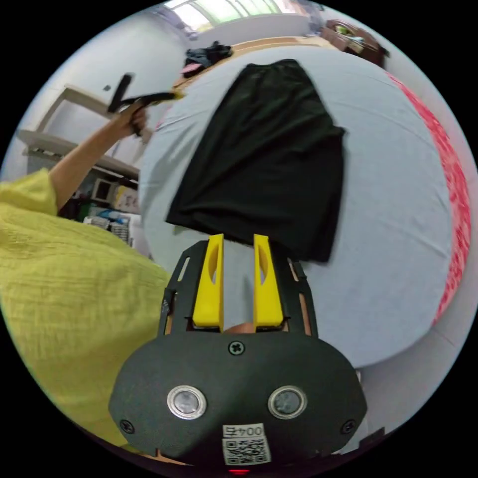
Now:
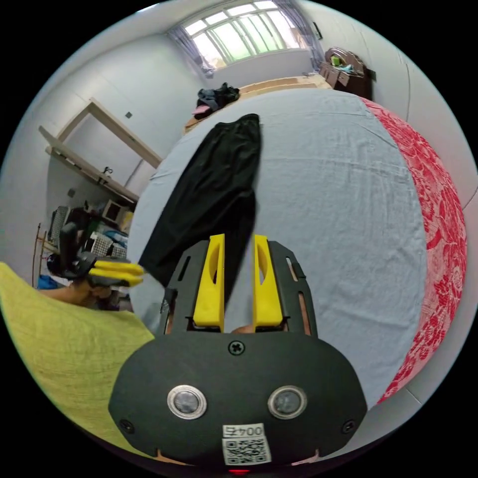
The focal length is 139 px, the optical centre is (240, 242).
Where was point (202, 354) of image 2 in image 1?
on the gripper
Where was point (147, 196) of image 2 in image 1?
[155, 149]
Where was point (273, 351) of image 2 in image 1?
on the gripper
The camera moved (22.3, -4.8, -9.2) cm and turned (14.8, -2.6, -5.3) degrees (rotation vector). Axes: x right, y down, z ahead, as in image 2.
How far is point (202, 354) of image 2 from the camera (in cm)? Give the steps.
Same point in image 1: it moves with the camera, so can't triangulate
Estimated depth ≈ 4.3 cm
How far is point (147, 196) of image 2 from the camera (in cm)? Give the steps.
Same point in image 1: (155, 149)
Lens distortion: too large to triangulate
Estimated depth ≈ 68.4 cm
